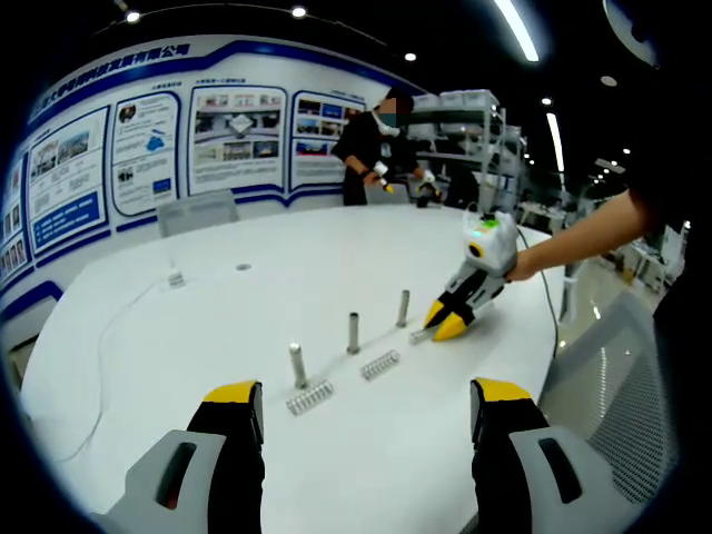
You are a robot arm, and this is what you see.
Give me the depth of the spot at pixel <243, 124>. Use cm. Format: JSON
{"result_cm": 162.3}
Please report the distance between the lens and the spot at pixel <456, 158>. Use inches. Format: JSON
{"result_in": 79.5}
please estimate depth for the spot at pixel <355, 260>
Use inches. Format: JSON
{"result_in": 22.7}
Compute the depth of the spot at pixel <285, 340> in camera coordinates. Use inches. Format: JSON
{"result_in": 11.9}
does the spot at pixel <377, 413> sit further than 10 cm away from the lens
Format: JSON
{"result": true}
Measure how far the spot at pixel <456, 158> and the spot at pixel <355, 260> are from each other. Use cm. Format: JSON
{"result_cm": 205.1}
